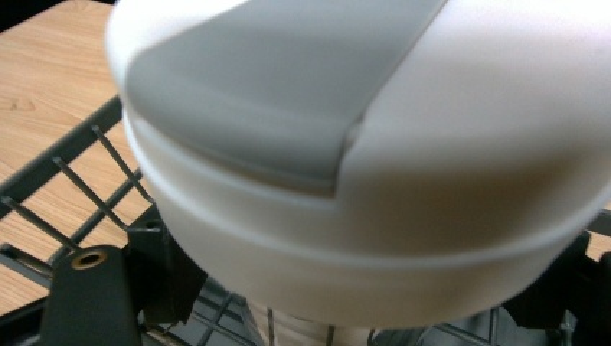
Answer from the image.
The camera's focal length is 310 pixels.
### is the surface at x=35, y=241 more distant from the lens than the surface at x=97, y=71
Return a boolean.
false

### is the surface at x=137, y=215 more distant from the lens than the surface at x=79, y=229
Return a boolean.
true

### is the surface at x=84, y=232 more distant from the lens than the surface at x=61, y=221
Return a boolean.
false

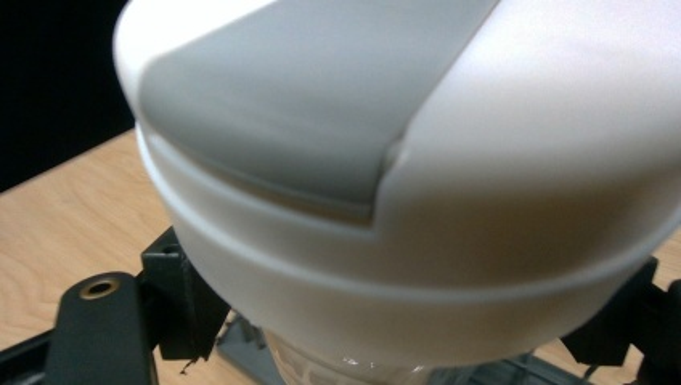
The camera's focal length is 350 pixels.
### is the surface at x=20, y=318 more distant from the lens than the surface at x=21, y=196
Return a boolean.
false

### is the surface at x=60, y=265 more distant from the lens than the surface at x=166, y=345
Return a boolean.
true

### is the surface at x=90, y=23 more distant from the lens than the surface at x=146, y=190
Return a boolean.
true

